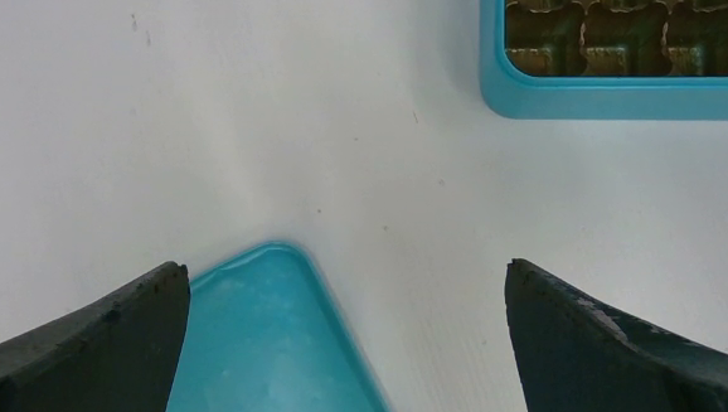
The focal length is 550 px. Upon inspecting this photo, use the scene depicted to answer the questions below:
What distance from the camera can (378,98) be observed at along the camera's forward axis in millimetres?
340

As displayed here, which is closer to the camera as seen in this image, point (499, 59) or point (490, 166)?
point (499, 59)

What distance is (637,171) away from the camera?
32.2 centimetres

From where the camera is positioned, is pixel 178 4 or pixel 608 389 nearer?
pixel 608 389

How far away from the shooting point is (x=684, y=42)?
11.89 inches

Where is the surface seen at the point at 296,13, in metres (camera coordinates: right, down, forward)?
(-0.044, -0.126, 0.353)

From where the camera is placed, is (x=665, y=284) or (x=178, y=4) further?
(x=178, y=4)

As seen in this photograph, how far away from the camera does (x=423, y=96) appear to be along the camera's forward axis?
13.32 inches

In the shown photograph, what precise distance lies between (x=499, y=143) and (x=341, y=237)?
0.364ft

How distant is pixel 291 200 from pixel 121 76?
0.144m

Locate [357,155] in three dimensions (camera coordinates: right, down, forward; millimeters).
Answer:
(-4, -31, 336)

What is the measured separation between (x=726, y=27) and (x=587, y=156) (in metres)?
0.096

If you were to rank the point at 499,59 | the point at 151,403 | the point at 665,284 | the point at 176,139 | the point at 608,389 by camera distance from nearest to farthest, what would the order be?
1. the point at 608,389
2. the point at 151,403
3. the point at 499,59
4. the point at 665,284
5. the point at 176,139

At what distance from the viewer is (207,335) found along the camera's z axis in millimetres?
325

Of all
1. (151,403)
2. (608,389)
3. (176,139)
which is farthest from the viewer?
(176,139)

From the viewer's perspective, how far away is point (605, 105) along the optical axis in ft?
0.990

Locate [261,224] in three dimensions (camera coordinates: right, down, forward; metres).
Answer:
(-0.063, 0.012, 0.334)

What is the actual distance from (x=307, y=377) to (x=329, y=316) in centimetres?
3.7

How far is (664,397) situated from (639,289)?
26.6cm

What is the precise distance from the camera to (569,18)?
303 millimetres

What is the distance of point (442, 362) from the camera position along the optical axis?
0.315m

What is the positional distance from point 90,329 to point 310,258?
9.27 inches

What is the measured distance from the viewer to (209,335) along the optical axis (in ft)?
1.066
